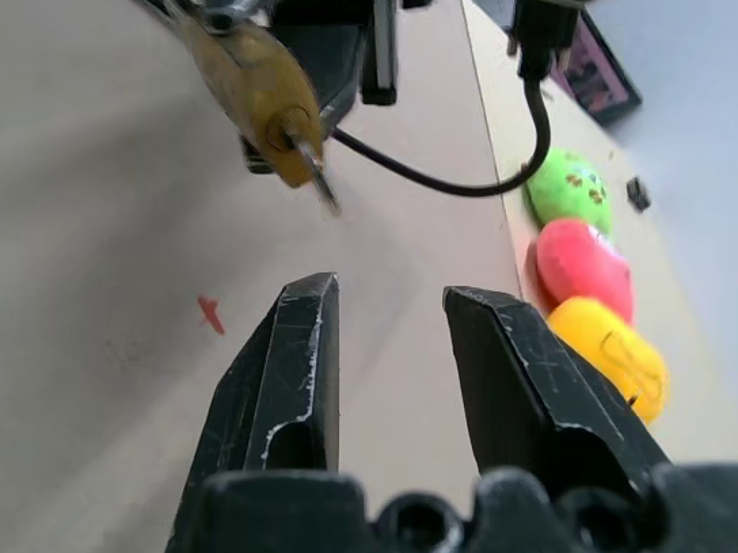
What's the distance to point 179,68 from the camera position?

0.244 m

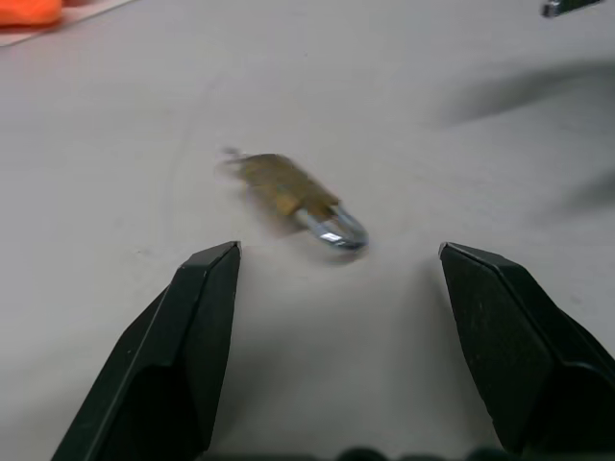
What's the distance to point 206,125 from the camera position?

0.142 m

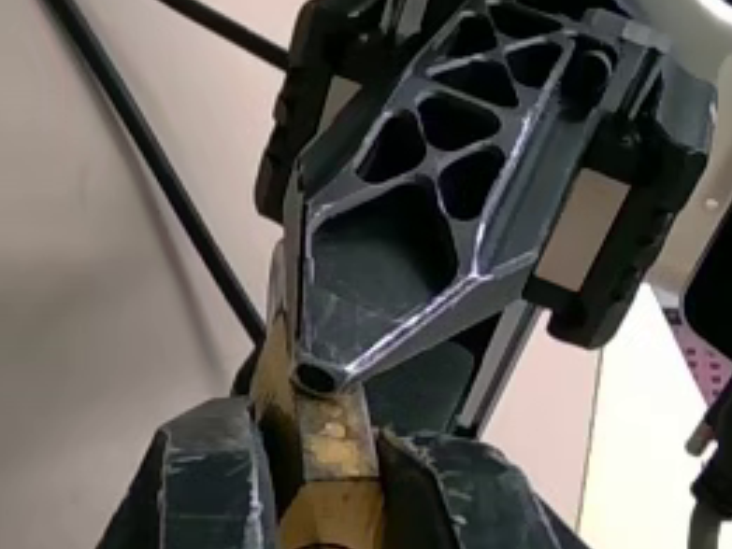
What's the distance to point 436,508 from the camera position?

0.084 m

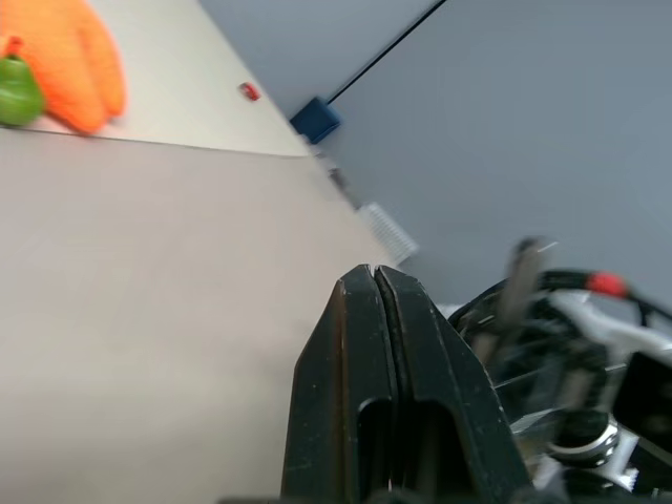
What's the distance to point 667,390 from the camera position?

0.177 m

